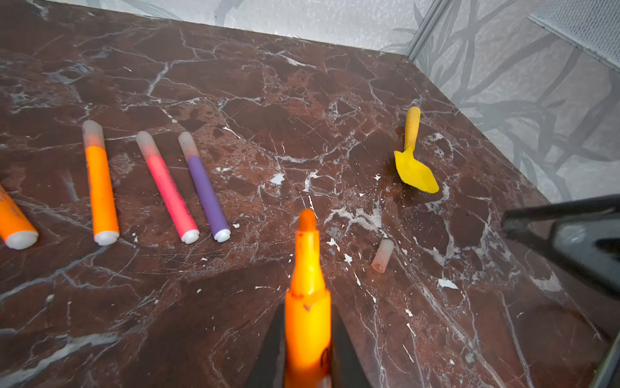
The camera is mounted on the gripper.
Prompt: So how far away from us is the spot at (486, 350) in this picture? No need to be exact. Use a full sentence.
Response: The spot at (486, 350) appears at a camera distance of 0.24 metres.

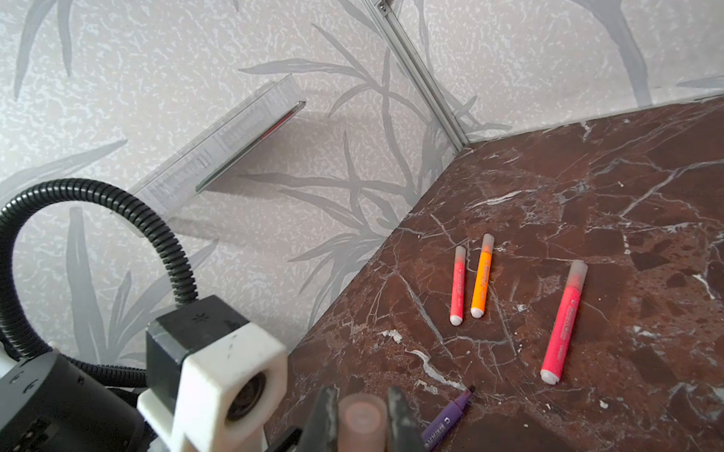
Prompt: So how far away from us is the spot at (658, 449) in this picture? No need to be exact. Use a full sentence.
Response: The spot at (658, 449) appears at a camera distance of 0.24 metres.

